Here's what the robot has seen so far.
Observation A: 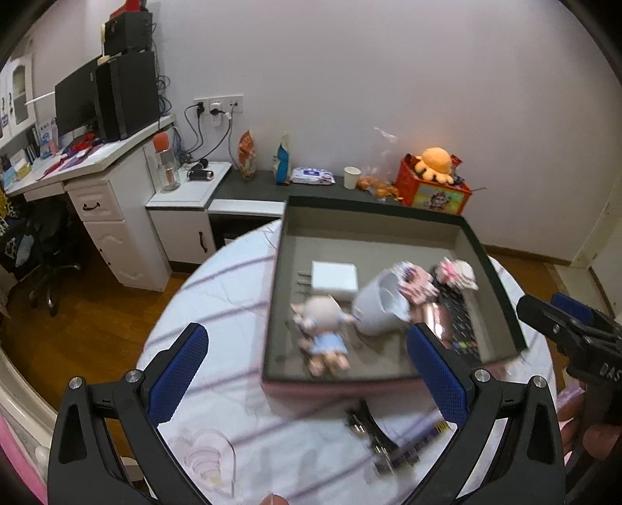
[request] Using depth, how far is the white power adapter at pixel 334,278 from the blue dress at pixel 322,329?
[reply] about 0.068 m
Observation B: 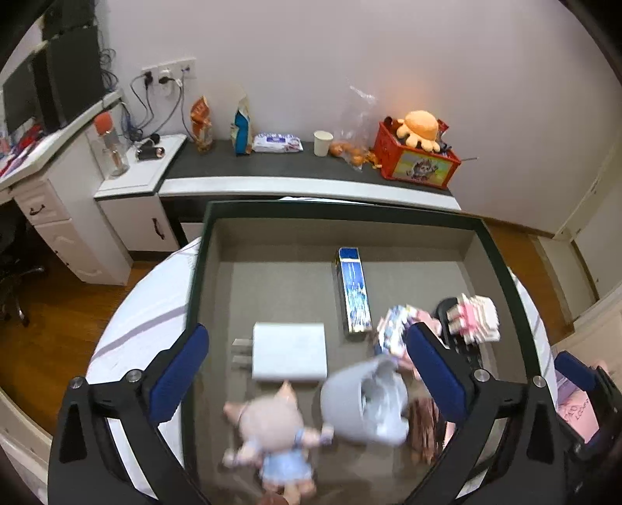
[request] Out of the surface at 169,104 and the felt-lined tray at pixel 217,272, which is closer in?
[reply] the felt-lined tray at pixel 217,272
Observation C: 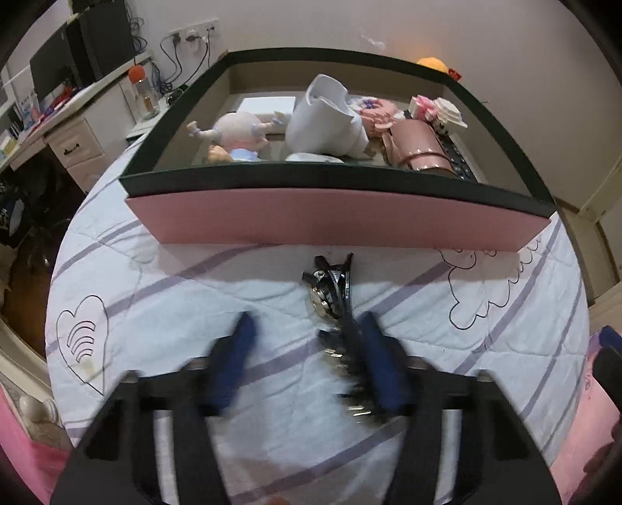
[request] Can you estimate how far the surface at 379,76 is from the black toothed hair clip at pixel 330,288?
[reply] about 0.269 m
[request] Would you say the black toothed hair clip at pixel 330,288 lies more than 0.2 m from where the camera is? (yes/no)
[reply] no
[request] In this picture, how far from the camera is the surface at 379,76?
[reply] about 0.222 m
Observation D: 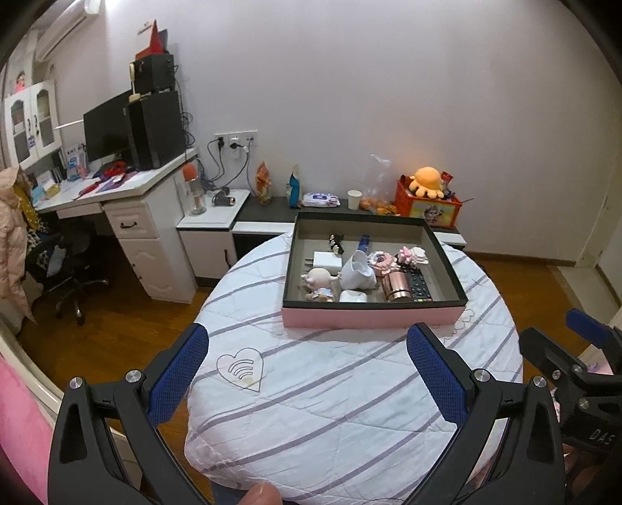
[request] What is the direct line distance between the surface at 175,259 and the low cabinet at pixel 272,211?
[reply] about 0.556 m
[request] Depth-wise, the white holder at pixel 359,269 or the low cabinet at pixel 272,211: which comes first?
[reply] the white holder
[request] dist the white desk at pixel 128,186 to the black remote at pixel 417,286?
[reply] about 1.084 m
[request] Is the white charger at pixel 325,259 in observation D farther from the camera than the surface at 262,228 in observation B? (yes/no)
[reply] yes
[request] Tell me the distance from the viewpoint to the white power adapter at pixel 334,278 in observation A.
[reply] about 0.259 m
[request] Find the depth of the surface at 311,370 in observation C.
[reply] about 0.106 m
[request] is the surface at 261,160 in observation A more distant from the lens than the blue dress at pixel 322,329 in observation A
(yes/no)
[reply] yes
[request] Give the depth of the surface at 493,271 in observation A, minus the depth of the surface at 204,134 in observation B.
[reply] -0.547 m
